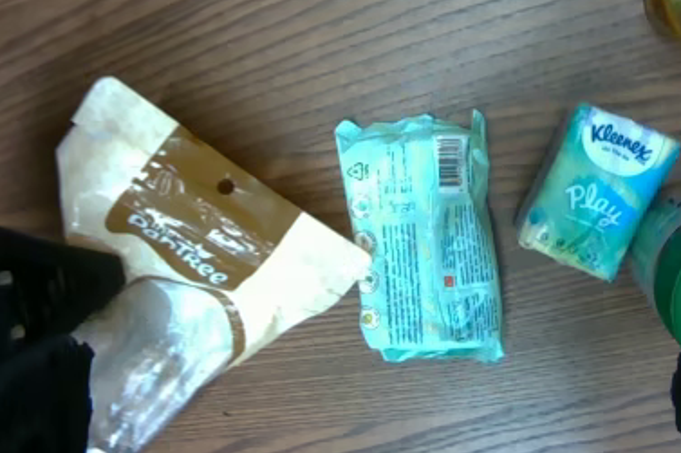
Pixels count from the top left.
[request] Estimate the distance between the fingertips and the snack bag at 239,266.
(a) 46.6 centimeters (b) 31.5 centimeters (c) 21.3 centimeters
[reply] (c) 21.3 centimeters
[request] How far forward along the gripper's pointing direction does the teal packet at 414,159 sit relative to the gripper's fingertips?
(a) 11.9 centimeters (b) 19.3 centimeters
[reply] (b) 19.3 centimeters
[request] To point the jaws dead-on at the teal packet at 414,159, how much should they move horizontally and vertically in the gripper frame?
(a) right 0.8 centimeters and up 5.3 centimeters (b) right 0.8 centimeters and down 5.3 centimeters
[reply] (b) right 0.8 centimeters and down 5.3 centimeters
